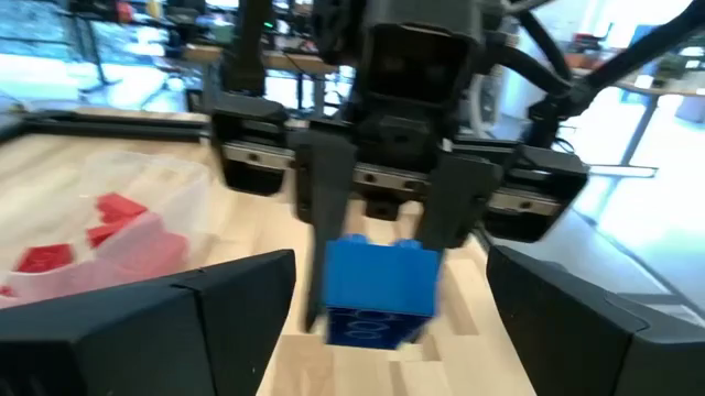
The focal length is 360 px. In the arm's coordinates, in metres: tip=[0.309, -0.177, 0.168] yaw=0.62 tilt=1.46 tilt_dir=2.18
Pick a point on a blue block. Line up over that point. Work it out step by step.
Blue block: at (380, 278)
Where the gripper would land: (389, 263)
Error right in the image ≈ -0.003 m
Error up in the image ≈ -0.010 m
Image right, in the arm's axes = (cos(yaw), sin(yaw)) = (cos(0.62), sin(0.62)) = (0.814, 0.581)
Image up, in the arm's axes = (-sin(yaw), cos(yaw)) = (-0.581, 0.814)
Move = error right × image right + error up × image up = -0.003 × (0.814, 0.581) + (-0.010) × (-0.581, 0.814) = (0.003, -0.010) m
New position = tip + move = (0.309, -0.177) + (0.003, -0.010) = (0.312, -0.187) m
Length of the move = √(0.003² + (-0.010)²) = 0.010 m
Lined up to begin with (within 0.02 m)? 0.010 < 0.02, so yes
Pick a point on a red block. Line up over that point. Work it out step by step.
Red block: at (45, 259)
Where the gripper would land: (389, 263)
Error right in the image ≈ -0.272 m
Error up in the image ≈ 0.170 m
Image right, in the arm's axes = (cos(yaw), sin(yaw)) = (cos(0.62), sin(0.62)) = (0.814, 0.581)
Image up, in the arm's axes = (-sin(yaw), cos(yaw)) = (-0.581, 0.814)
Move = error right × image right + error up × image up = -0.272 × (0.814, 0.581) + 0.170 × (-0.581, 0.814) = (-0.320, -0.020) m
New position = tip + move = (0.309, -0.177) + (-0.320, -0.020) = (-0.011, -0.197) m
Length of the move = √((-0.320)² + (-0.020)²) = 0.321 m
Lined up to begin with (within 0.02 m)? 0.321 ≥ 0.02, so no
